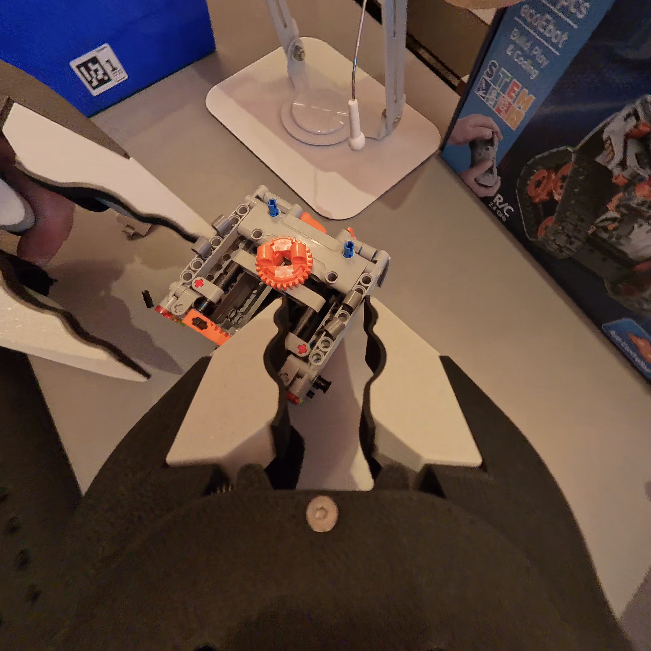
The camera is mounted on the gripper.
farther from viewpoint pixel [244, 4] vs pixel [546, 338] = pixel [244, 4]
more distant: pixel [422, 218] or pixel [261, 234] = pixel [422, 218]
sensor-to-pixel [372, 466] distance (meters) = 0.20
Euclidean distance pixel [244, 4] to pixel [325, 336] (meters) = 0.48
camera-nearest of pixel [539, 254] and pixel [325, 336] = pixel [325, 336]
pixel [422, 218] to pixel [546, 338] dist (meters) = 0.15
